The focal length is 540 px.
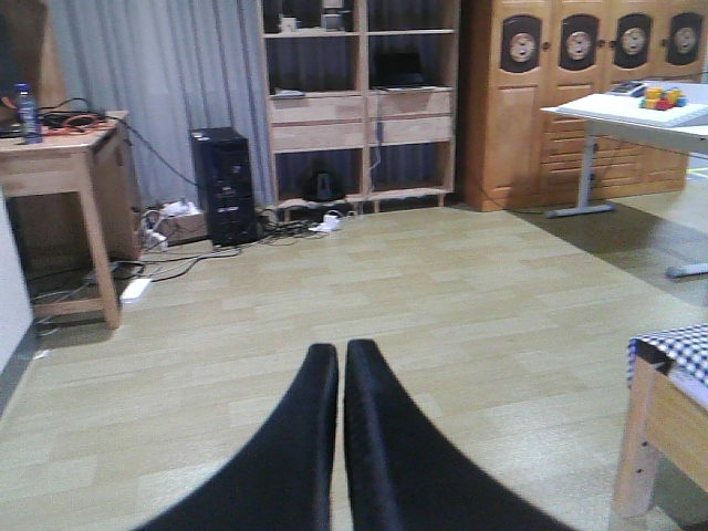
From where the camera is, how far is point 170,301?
7.809 feet

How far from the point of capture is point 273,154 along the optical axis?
3254 mm

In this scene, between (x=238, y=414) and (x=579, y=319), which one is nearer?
(x=238, y=414)

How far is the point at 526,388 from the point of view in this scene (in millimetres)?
1707

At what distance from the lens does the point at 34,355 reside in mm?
1997

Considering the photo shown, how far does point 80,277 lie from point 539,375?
82.79 inches

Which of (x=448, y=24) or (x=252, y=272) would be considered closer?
(x=252, y=272)

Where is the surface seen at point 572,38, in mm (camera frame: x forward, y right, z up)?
(3270, 1367, 1211)

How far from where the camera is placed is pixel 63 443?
154.1 cm

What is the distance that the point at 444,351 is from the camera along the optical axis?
1.926 m

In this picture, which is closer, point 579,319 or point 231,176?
point 579,319

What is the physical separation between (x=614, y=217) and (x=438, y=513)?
143.27 inches

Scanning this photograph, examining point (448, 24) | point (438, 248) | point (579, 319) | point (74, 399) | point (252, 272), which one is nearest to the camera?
point (74, 399)

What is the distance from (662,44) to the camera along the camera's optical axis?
3.446m

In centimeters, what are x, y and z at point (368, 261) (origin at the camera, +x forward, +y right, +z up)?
(275.3, 13.9, -9.6)

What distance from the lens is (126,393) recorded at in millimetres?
1757

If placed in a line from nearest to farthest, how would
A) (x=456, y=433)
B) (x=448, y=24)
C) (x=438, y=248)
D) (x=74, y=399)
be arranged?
(x=456, y=433), (x=74, y=399), (x=438, y=248), (x=448, y=24)

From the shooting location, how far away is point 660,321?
2090 mm

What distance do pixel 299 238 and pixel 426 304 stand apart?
1.075 meters

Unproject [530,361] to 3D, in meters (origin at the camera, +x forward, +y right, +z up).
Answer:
(1.852, 0.635, -0.399)

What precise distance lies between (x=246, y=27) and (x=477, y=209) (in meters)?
1.842

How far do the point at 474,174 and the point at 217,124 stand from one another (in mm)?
1674

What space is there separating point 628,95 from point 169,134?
2.642 meters
